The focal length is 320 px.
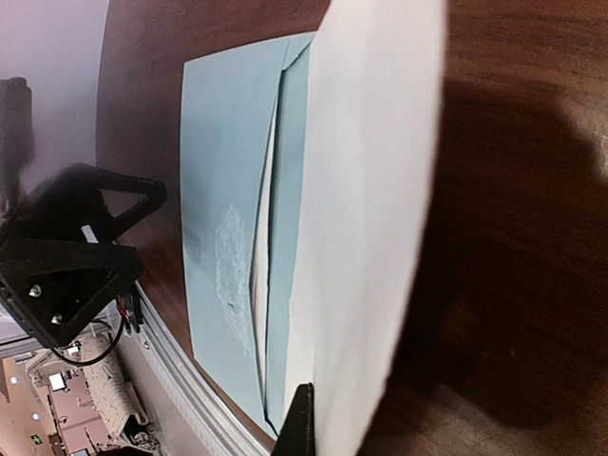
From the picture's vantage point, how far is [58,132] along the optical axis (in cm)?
40.3

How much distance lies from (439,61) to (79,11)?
577 millimetres

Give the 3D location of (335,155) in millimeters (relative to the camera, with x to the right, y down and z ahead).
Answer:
(9, -24, 107)

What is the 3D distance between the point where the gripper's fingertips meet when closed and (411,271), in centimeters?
5.1

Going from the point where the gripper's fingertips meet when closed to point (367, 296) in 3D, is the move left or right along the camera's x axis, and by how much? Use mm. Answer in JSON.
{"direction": "right", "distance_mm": 18}

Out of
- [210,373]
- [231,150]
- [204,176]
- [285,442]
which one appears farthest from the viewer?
[210,373]

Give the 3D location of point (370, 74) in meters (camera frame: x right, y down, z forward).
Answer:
(0.019, -0.047, 0.092)

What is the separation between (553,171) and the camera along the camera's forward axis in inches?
2.42

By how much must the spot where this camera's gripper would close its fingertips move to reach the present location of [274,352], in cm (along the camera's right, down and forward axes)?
(-1.9, 0.9, 5.9)

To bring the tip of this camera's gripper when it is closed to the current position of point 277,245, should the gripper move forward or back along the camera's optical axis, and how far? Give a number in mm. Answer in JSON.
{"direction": "forward", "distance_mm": 44}

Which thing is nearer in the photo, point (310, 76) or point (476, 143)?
point (476, 143)

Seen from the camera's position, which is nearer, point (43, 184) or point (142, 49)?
point (43, 184)

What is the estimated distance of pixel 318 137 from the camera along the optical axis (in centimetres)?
11.1

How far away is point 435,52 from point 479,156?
0.031 meters

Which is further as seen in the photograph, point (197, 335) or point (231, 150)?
point (197, 335)

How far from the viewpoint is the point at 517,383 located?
2.88 inches

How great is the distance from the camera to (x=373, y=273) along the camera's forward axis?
0.104 metres

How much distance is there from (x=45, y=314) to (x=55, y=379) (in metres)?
4.584

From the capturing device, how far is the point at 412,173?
8.9 centimetres

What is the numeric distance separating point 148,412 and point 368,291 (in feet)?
2.154

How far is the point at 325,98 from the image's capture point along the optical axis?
0.106 m

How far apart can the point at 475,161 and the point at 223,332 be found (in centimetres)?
16.6

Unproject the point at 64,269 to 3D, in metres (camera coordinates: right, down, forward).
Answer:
(-0.117, 0.021, 0.123)

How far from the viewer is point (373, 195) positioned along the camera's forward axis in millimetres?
99

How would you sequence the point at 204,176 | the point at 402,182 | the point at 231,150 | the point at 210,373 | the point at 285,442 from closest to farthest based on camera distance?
the point at 285,442, the point at 402,182, the point at 231,150, the point at 204,176, the point at 210,373

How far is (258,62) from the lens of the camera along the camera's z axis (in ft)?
0.415

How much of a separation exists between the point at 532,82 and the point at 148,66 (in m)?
0.268
